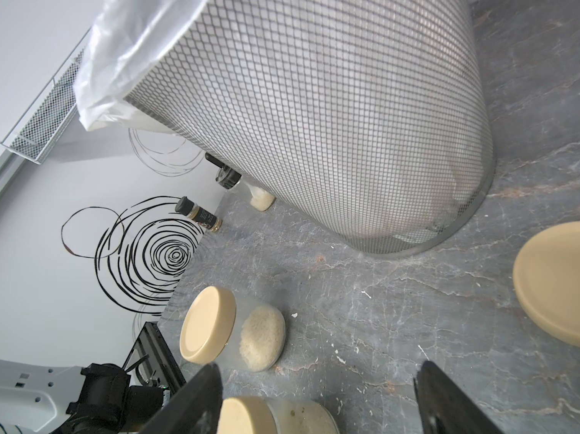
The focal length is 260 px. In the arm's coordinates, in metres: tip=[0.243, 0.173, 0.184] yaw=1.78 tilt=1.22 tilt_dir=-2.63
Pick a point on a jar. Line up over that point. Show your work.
Jar: at (233, 330)
Going straight down, the gripper lands at: (461, 409)
Offset right in the image ≈ -0.201 m
Offset up in the image ≈ 0.073 m
Image right, in the arm's axes = (cos(yaw), sin(yaw)) = (cos(1.78), sin(1.78)) = (-0.208, 0.978)
Image up, in the arm's axes = (-sin(yaw), cos(yaw)) = (-0.978, -0.208)
Move = offset right × image right + offset up × image up = -0.201 × (-0.208, 0.978) + 0.073 × (-0.978, -0.208) = (-0.030, -0.212) m
Target = tip + move = (0.243, 0.173) + (-0.030, -0.212) = (0.213, -0.039) m
Distance to move = √((-0.030)² + (-0.212)²) = 0.214 m
Lined up before moving (within 0.02 m)? 0.214 ≥ 0.02, so no
